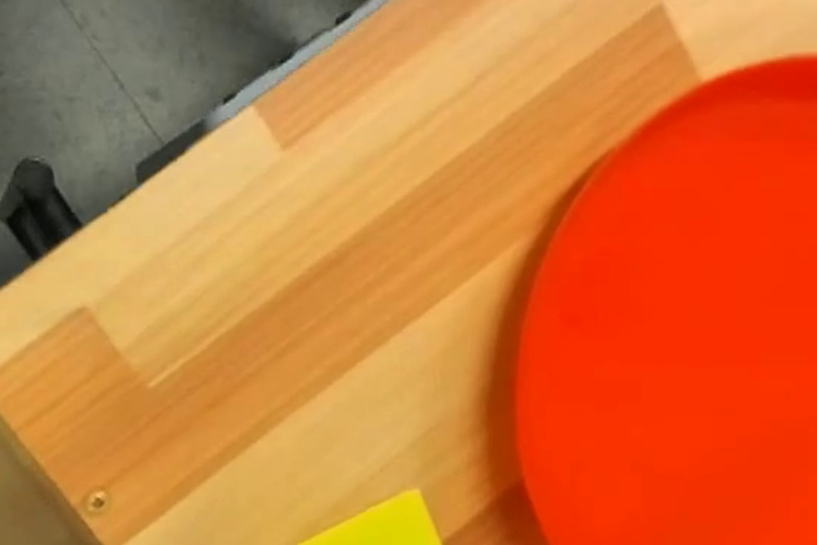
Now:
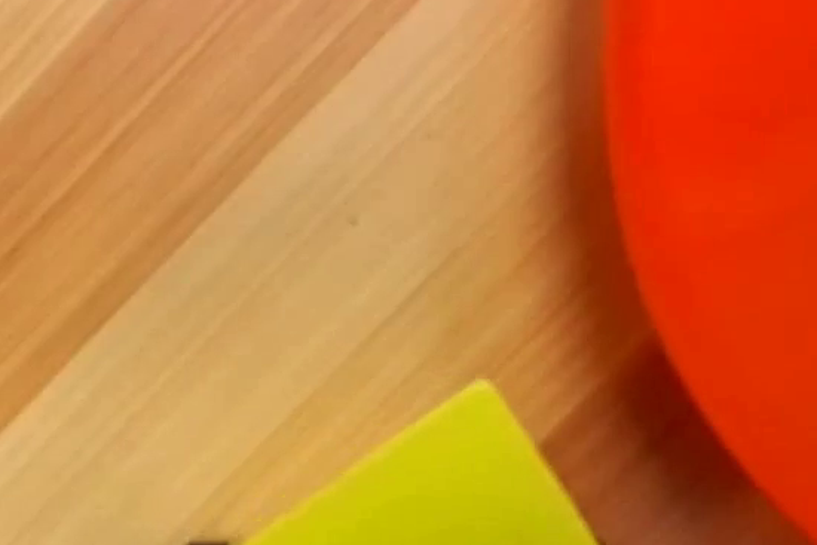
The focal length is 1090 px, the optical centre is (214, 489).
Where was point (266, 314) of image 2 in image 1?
[337, 445]
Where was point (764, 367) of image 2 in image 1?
[566, 506]
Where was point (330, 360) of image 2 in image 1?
[364, 473]
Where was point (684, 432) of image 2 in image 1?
[525, 532]
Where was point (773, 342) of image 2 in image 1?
[571, 494]
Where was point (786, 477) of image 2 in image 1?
out of view
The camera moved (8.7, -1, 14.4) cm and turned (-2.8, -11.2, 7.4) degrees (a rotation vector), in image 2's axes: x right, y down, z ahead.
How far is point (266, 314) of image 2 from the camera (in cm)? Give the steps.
Match in image 1: (337, 445)
Lens distortion: small
Without the rotation = (337, 445) rotated by (2.8, 11.2, -7.4) degrees = (550, 358)
Parallax in x = 550 - 266 = 284 px
Pixels from centre = 550 - 214 = 336 px
Depth = (focal length × move right - pixels from centre × move ahead) / parallax = (1090 × 8.7 - 336 × 14.4) / 284 = (9483 - 4838.4) / 284 = 4644.6 / 284 = 16.4 cm
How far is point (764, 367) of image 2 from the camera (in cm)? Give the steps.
Match in image 1: (566, 506)
Lens distortion: small
Without the rotation = (566, 506) rotated by (2.8, 11.2, -7.4) degrees = (816, 388)
Parallax in x = 816 - 764 = 52 px
Pixels from centre = 816 - 214 = 602 px
Depth = (focal length × move right - pixels from centre × move ahead) / parallax = (1090 × 8.7 - 602 × 14.4) / 52 = (9483 - 8668.8) / 52 = 814.2 / 52 = 15.7 cm
